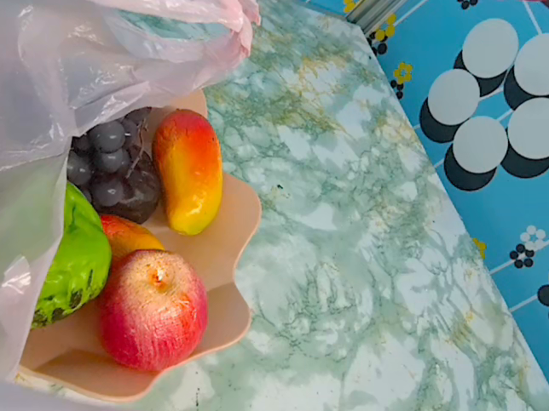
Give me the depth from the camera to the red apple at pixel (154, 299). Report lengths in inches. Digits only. 11.1
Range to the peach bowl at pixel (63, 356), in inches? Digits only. 11.0
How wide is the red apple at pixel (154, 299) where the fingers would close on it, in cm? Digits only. 5.3
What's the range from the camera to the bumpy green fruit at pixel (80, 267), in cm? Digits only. 26.2
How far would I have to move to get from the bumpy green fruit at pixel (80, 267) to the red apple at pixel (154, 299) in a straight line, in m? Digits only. 0.041
